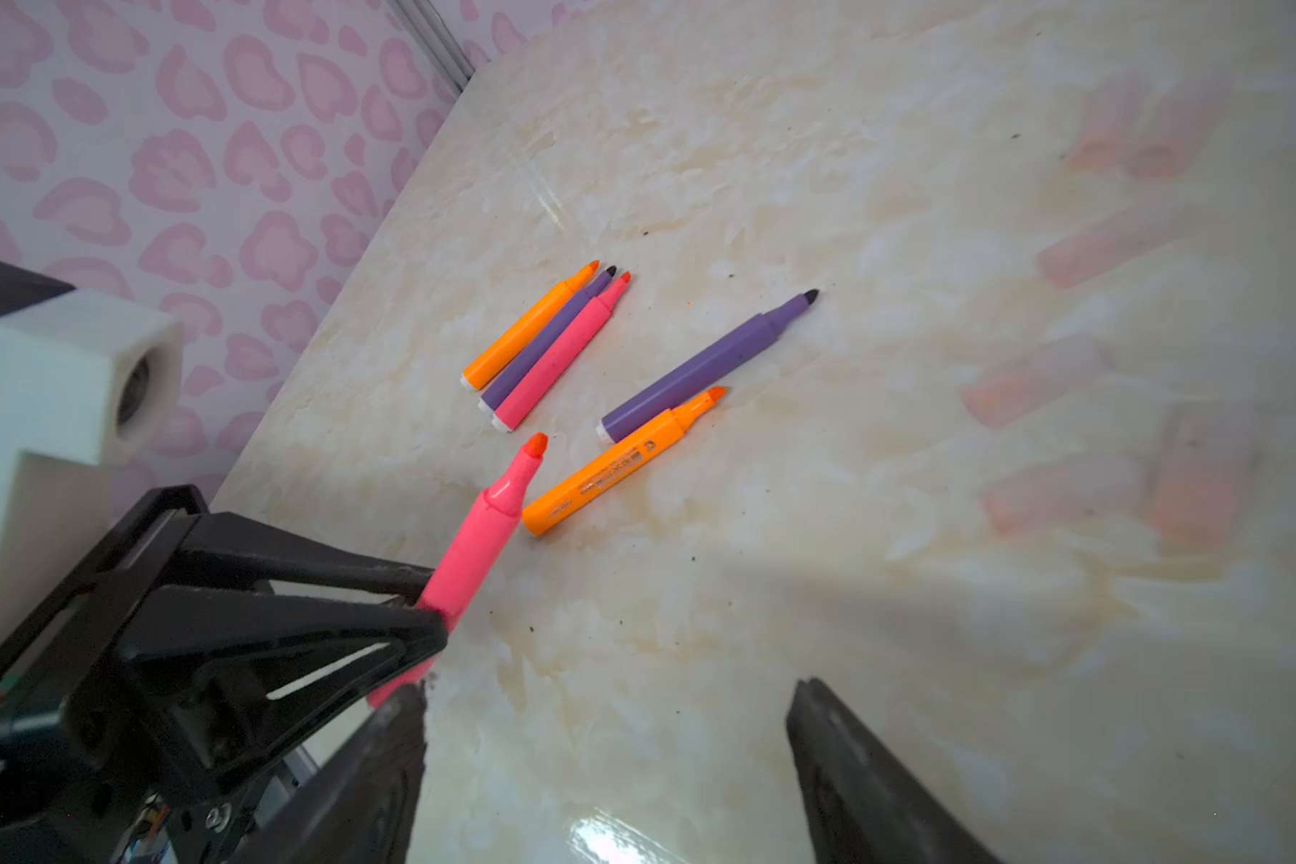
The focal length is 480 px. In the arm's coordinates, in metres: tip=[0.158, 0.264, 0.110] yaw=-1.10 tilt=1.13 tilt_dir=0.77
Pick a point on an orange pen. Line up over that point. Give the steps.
Orange pen: at (620, 463)
Going straight down, the gripper lands at: (761, 733)
Error right in the image ~ -0.044 m
Error up in the image ~ 0.109 m
Image right, in the arm's axes = (cos(yaw), sin(yaw)) = (cos(-1.10), sin(-1.10)) = (0.454, -0.891)
Image up, in the arm's axes = (-sin(yaw), cos(yaw)) = (0.891, 0.454)
Move = error right * image right + error up * image up = -0.044 * (0.454, -0.891) + 0.109 * (0.891, 0.454) = (0.077, 0.089) m
Target = tip + move = (0.158, 0.264) + (0.077, 0.089) = (0.235, 0.353) m
Distance to move = sqrt(0.077**2 + 0.089**2) = 0.118 m
Already lined up (within 0.02 m)? 0.118 >= 0.02, so no
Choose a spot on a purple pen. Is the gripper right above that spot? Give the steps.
Purple pen: at (710, 358)
Going straight down, the gripper lands at: (761, 733)
Error right in the image ~ 0.008 m (measured parallel to the ground, though from here the point appears left of the landing spot)
Error up in the image ~ 0.148 m
Image right, in the arm's axes = (cos(yaw), sin(yaw)) = (cos(-1.10), sin(-1.10)) = (0.454, -0.891)
Image up, in the arm's axes = (-sin(yaw), cos(yaw)) = (0.891, 0.454)
Move = error right * image right + error up * image up = 0.008 * (0.454, -0.891) + 0.148 * (0.891, 0.454) = (0.135, 0.060) m
Target = tip + move = (0.158, 0.264) + (0.135, 0.060) = (0.293, 0.324) m
Distance to move = sqrt(0.135**2 + 0.060**2) = 0.148 m
Lined up (within 0.02 m)? 0.148 >= 0.02, so no
